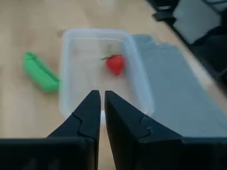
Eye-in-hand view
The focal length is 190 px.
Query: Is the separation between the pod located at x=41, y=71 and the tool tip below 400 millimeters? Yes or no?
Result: Yes
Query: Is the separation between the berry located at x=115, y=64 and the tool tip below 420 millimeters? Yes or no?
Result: Yes
